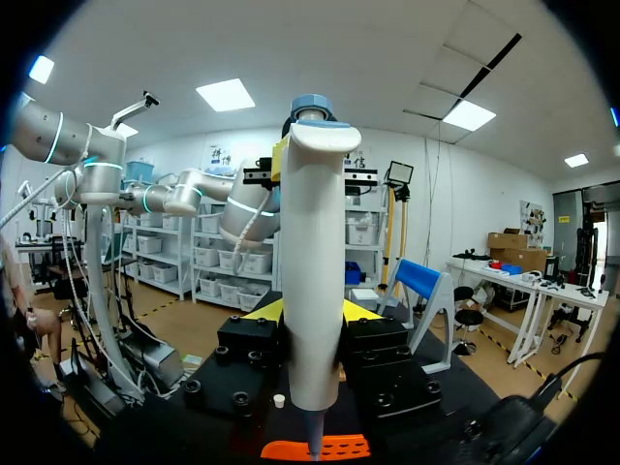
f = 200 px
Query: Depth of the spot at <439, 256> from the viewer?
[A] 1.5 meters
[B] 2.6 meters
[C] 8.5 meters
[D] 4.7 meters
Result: B
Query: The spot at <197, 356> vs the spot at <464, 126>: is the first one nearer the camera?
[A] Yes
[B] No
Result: A
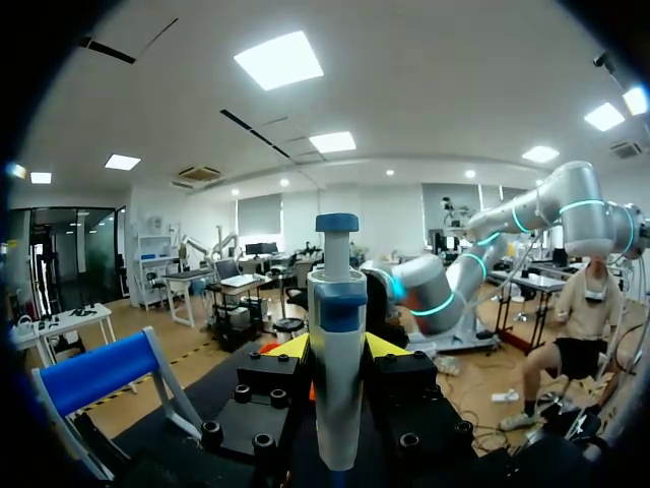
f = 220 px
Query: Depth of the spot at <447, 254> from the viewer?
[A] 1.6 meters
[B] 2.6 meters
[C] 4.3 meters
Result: C
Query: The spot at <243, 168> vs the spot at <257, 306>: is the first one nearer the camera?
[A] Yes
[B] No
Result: B
